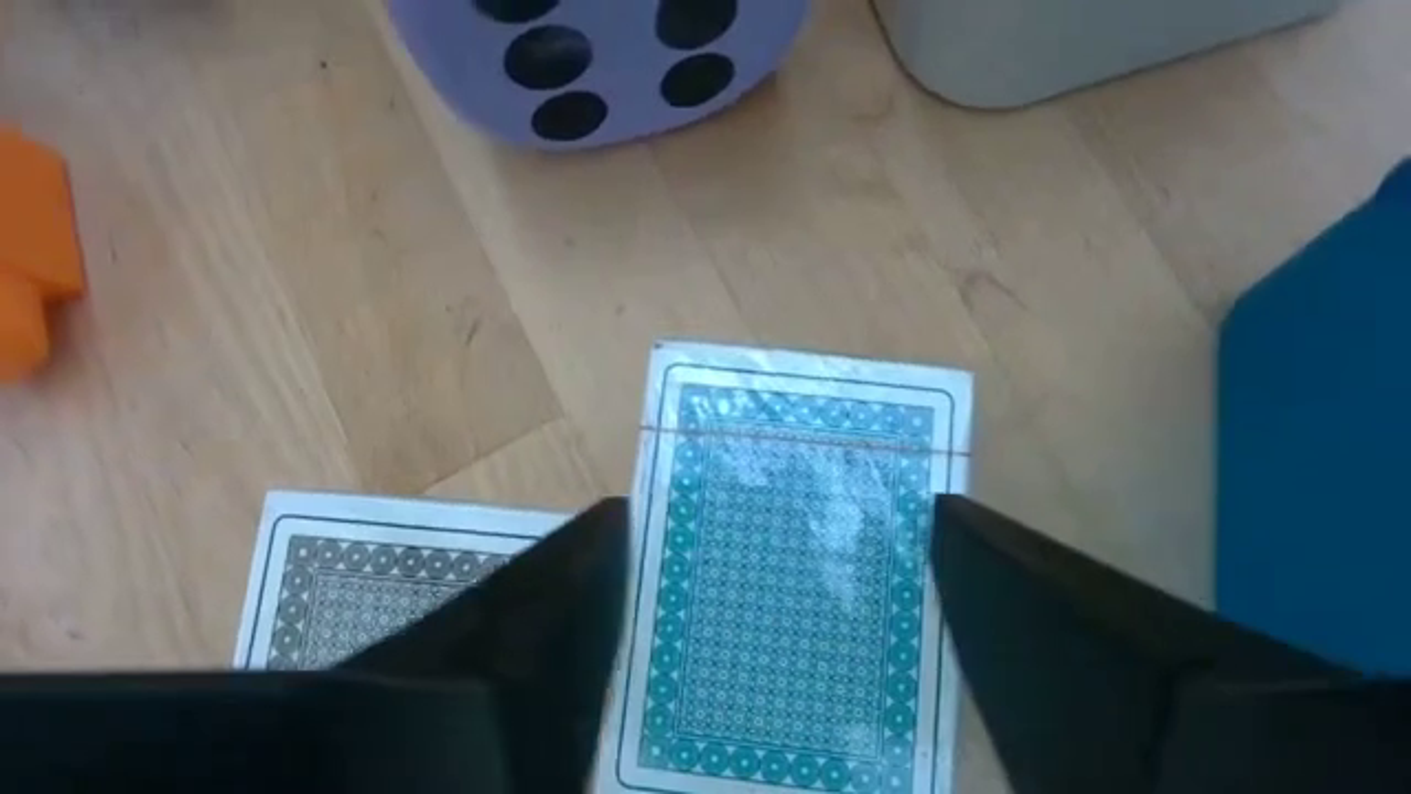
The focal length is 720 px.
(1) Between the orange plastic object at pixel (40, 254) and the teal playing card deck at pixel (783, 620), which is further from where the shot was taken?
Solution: Between the teal playing card deck at pixel (783, 620) and the orange plastic object at pixel (40, 254), the greater distance from the camera belongs to the orange plastic object.
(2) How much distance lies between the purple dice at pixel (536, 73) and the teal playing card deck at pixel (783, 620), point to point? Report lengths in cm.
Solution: The straight-line distance between the purple dice at pixel (536, 73) and the teal playing card deck at pixel (783, 620) is 11.8 cm.
